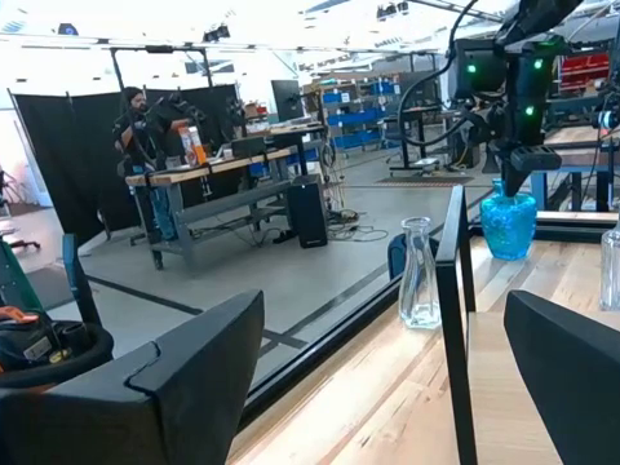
Q1. Set the gripper width for the blue vase seen at (509, 212): how wide is it? Give it in millimetres.
A1. 81 millimetres

Q2. The blue vase seen at (509, 212) — depth? Give it in millimetres.
A2. 637 millimetres

